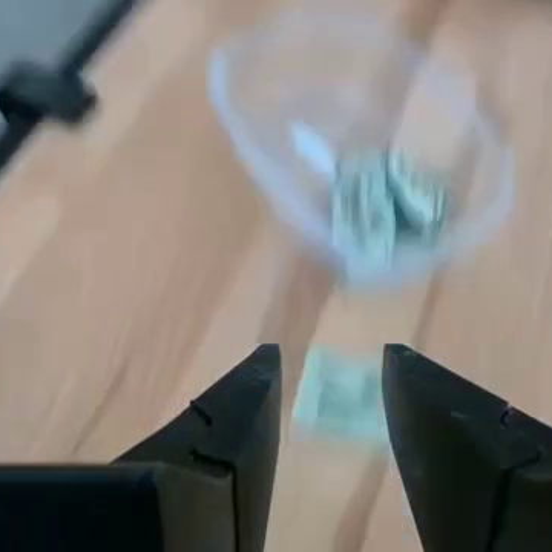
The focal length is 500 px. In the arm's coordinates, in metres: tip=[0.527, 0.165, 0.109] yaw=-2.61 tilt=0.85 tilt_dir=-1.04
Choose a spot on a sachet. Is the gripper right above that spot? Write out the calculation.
Sachet: pixel (336, 402)
Spot straight below the gripper: (309, 447)
Offset right in the image ~ 0.012 m
Offset up in the image ~ 0.018 m
Image right, in the arm's axes = (cos(yaw), sin(yaw)) = (cos(-2.61), sin(-2.61)) = (-0.862, -0.507)
Image up, in the arm's axes = (-sin(yaw), cos(yaw)) = (0.507, -0.862)
Move = offset right * image right + offset up * image up = 0.012 * (-0.862, -0.507) + 0.018 * (0.507, -0.862) = (-0.001, -0.022) m
New position = tip + move = (0.527, 0.165) + (-0.001, -0.022) = (0.526, 0.143) m
Distance to move = sqrt((-0.001)**2 + (-0.022)**2) = 0.022 m
Lined up (within 0.02 m)? 0.022 >= 0.02, so no
